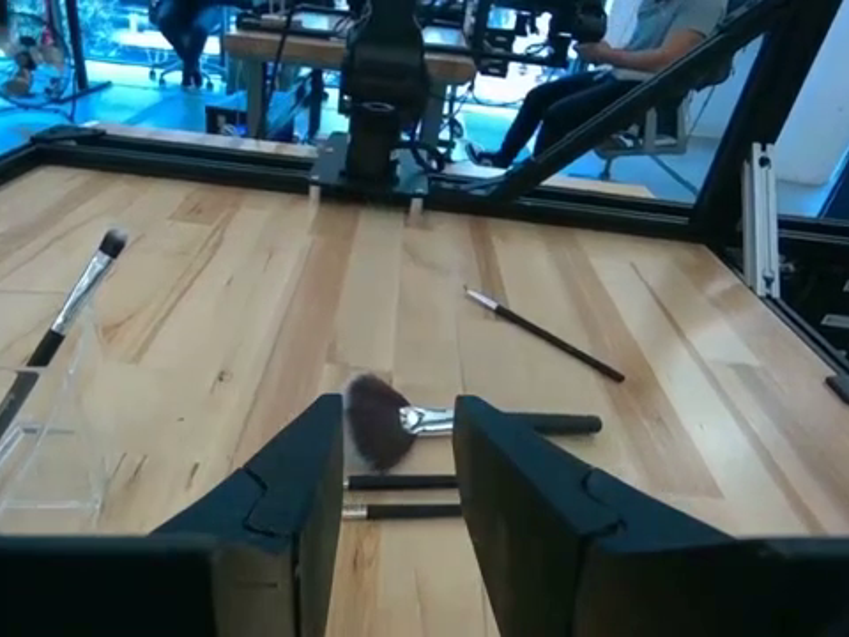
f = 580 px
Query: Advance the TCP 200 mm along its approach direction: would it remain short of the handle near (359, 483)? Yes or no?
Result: No.
